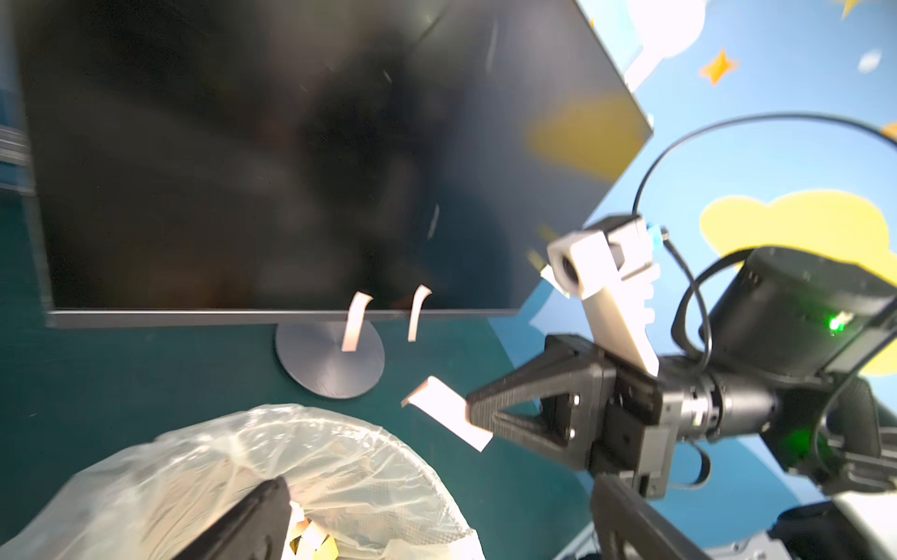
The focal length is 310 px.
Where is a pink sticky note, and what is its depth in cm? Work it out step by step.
Pixel: (439, 404)
Edge pixels: (415, 389), (492, 435)
Size in pixels = sqrt((492 - 415)^2 + (435 - 389)^2) = 90 px
Real size ≈ 5.7 cm
Depth = focal length * real size / size in pixels = 310 * 5.7 / 90 = 19.6 cm
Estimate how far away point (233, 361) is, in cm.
45.0
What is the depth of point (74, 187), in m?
0.18
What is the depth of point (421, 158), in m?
0.29
